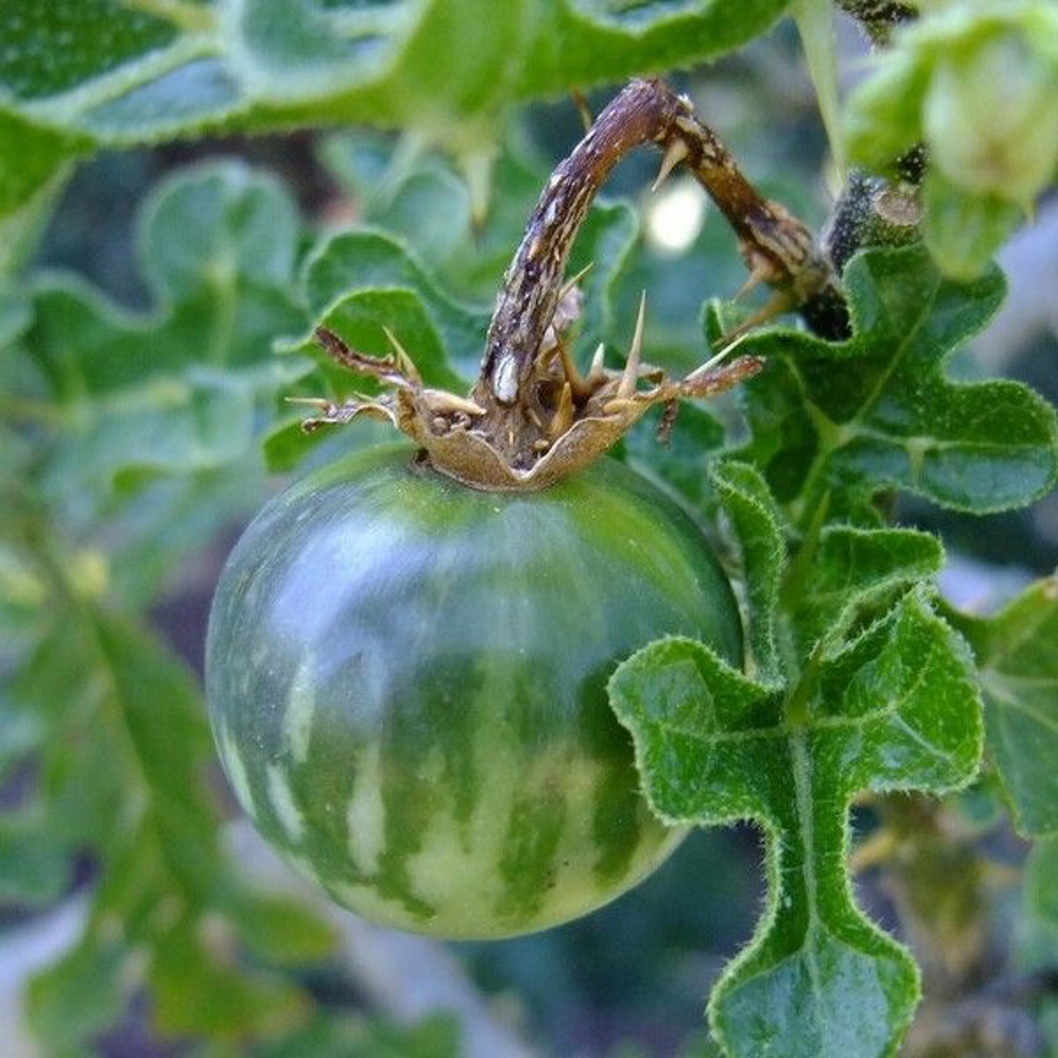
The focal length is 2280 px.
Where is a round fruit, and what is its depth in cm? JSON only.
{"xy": [450, 685], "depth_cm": 12.0}
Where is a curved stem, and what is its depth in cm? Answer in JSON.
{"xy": [573, 200], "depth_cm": 12.6}
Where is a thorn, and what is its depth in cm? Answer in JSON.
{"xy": [633, 353], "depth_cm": 13.0}
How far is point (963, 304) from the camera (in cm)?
13.8
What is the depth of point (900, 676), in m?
0.125
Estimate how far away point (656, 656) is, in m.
0.120
